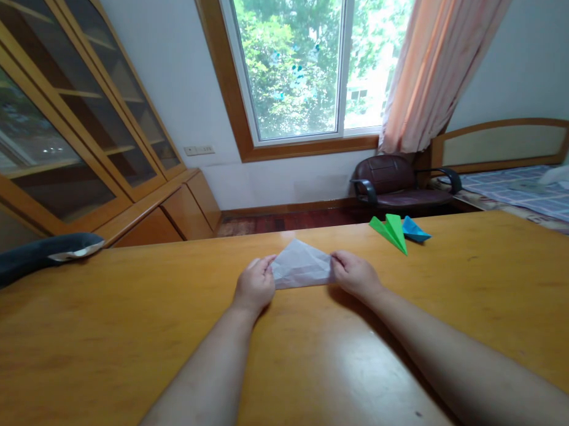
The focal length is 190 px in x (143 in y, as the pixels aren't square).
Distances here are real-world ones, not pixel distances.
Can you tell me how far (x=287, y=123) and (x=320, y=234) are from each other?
17.196 feet

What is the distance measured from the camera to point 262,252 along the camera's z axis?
1.764 ft

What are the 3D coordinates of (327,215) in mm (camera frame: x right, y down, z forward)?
(406, 27, 1843)

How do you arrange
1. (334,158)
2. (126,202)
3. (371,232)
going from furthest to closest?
(334,158) > (126,202) > (371,232)

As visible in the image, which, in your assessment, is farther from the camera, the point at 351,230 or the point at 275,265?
the point at 351,230

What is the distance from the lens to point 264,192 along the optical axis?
1.899m

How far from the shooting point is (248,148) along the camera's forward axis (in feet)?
5.169

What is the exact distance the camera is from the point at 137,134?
106.4cm

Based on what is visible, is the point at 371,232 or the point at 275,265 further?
the point at 371,232

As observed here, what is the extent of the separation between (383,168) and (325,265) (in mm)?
1554

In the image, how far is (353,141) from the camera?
1.613 meters

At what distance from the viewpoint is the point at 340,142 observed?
1.623 metres

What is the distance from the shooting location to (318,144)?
160.8cm

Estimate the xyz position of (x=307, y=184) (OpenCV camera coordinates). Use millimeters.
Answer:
(222, -370, 1868)

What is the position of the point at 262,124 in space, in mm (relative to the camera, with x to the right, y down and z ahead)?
(-556, -2990, 4875)

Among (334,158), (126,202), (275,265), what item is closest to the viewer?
(275,265)

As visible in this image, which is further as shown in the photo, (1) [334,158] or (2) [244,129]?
(1) [334,158]

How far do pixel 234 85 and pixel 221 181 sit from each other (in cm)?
93.8

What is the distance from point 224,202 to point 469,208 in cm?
191.4

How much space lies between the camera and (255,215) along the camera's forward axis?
1.994 meters

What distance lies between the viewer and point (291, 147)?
1602mm

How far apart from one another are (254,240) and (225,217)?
1536mm

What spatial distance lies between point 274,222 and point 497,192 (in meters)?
1.622
